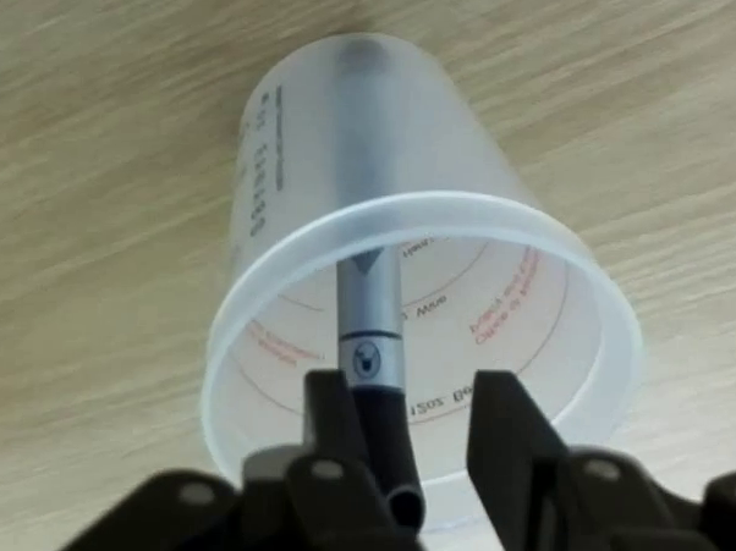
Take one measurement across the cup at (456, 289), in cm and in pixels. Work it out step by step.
Real span: about 8.0 cm
Edges: (231, 255), (636, 317)
Span in pixels = sqrt((636 - 231)^2 + (317 - 255)^2) = 410 px
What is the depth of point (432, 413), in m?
0.233
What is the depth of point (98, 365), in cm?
32.2
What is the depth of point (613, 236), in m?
0.295
